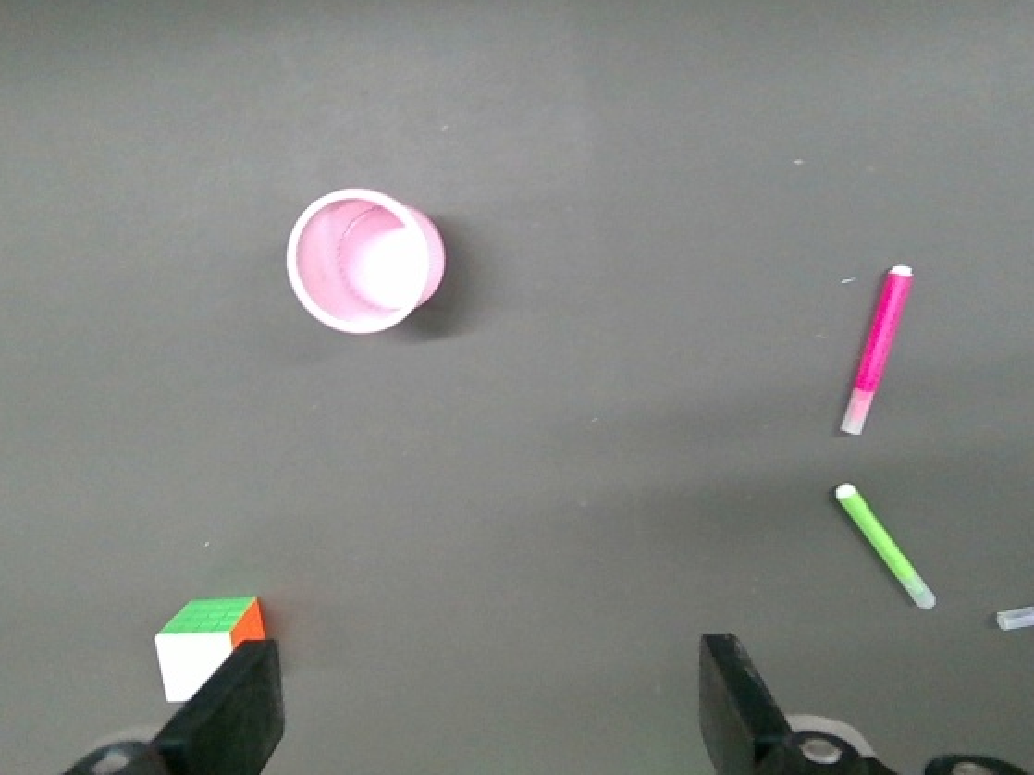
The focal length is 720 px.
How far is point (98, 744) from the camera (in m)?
0.66
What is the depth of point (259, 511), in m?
0.60
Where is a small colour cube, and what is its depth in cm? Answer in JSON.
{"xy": [209, 627], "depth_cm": 57.4}
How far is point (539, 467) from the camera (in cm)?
58.6
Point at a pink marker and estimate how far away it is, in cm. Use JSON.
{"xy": [896, 289], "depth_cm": 54.0}
